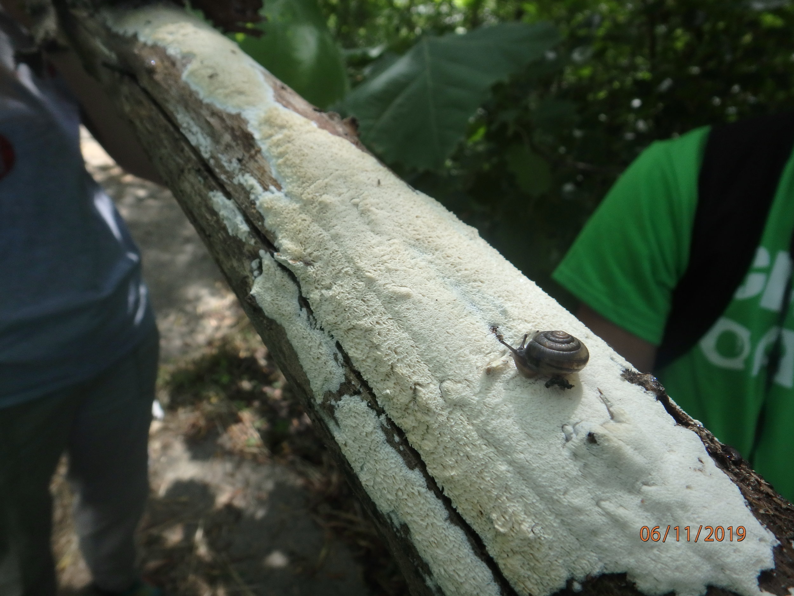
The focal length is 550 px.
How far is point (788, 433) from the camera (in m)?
0.236
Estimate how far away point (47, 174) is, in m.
0.249
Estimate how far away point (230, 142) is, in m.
0.183
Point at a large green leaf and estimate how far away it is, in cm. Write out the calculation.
Position in the image: (440, 91)
Edges: (363, 140), (547, 24)
Apparent span = sqrt((547 - 363)^2 + (140 - 24)^2) = 218 px
True span: about 11.0 cm
Distance = focal length * true span / apparent span = 550 * 11.0 / 218 = 27.8 cm
